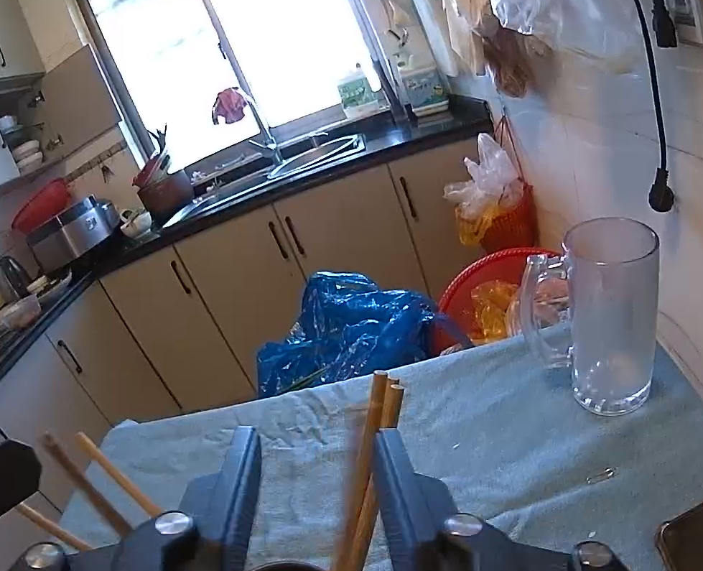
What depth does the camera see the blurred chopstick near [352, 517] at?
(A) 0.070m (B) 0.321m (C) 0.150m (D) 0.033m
(C) 0.150m
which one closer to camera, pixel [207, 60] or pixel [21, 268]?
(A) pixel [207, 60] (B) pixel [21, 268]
(B) pixel [21, 268]
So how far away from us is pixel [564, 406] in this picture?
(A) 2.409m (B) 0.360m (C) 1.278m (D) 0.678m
(B) 0.360m
